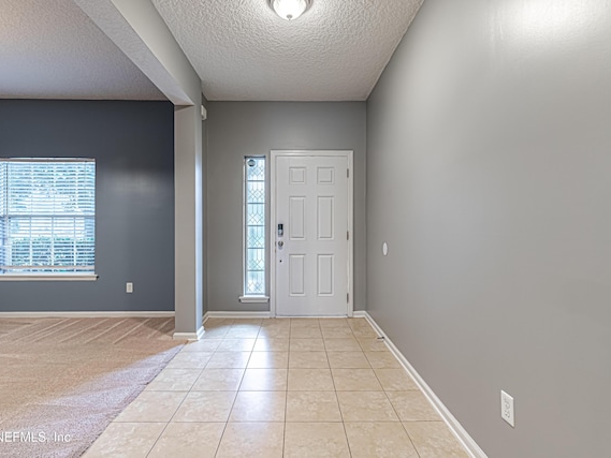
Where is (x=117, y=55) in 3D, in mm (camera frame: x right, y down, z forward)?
(-1704, -1574, 2995)

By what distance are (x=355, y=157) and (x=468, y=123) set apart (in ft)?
8.12

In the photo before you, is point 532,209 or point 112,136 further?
point 112,136

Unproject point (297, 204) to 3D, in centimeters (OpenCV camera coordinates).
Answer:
(-10, -30, 412)

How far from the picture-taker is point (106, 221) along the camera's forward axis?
13.3 ft

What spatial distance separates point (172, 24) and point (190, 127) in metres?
0.96

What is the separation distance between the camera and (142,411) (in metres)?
2.05

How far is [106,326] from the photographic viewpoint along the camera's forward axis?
370cm

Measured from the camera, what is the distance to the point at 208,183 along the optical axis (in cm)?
407

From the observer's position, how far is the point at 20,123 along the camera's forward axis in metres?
4.00

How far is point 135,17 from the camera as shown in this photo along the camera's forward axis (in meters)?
2.00

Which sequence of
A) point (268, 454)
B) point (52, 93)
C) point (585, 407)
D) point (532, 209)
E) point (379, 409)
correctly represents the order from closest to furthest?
1. point (585, 407)
2. point (532, 209)
3. point (268, 454)
4. point (379, 409)
5. point (52, 93)

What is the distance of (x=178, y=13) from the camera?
2.37 metres

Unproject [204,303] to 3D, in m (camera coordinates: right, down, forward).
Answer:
(-1.21, 0.89, 4.00)

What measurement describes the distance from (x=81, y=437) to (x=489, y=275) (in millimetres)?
2274

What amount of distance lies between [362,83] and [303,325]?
2.74 meters

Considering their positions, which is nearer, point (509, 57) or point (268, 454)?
point (509, 57)

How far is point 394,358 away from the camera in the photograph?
2894mm

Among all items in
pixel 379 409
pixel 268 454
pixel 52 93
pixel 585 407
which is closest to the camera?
pixel 585 407

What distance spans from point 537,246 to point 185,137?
3.02m

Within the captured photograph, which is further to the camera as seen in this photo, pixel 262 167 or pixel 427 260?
pixel 262 167

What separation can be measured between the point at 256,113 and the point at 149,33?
6.33 feet

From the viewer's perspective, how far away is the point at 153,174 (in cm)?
411
